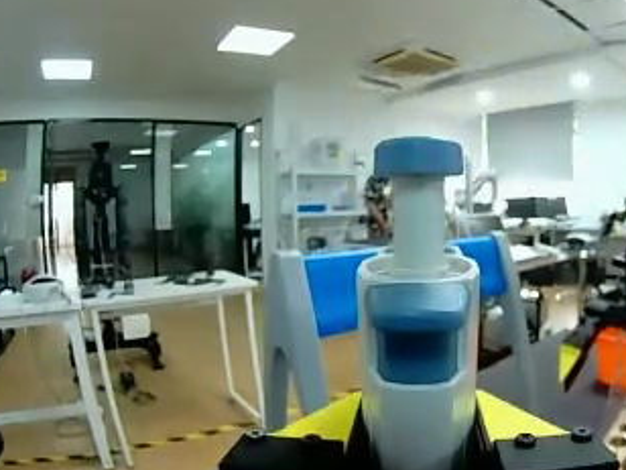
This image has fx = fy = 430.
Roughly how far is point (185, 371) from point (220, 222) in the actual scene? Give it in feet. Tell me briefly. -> Best guess: 12.1ft.
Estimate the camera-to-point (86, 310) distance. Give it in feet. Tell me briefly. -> About 5.0ft.
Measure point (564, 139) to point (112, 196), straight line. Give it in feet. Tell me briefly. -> Just about 17.4ft.
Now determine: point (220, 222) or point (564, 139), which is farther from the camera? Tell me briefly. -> Point (220, 222).
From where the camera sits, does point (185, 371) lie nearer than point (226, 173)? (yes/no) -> yes
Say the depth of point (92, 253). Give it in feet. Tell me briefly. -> That's 9.3ft.
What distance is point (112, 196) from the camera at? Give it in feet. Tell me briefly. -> Looks like 9.5ft.
